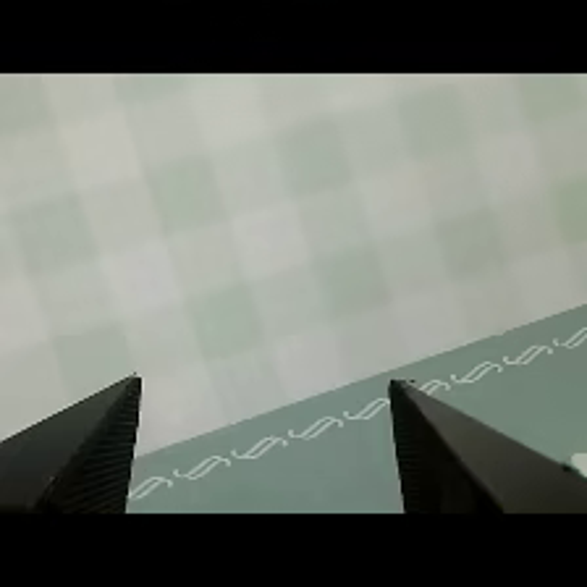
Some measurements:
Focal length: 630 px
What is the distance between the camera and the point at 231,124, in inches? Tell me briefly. Maybe 14.5 inches.
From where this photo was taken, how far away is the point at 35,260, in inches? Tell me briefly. Estimated at 13.8 inches.
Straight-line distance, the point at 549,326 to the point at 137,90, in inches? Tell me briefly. Somewhere around 11.2 inches.
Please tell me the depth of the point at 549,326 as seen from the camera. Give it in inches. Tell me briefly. 15.3 inches.
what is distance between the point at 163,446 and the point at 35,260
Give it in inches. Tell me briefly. Approximately 5.0 inches.
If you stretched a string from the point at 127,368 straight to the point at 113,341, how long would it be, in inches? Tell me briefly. Looks like 0.7 inches.
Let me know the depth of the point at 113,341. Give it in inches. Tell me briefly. I'd say 14.0 inches.
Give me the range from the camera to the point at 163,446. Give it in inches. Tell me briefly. The depth is 14.1 inches.
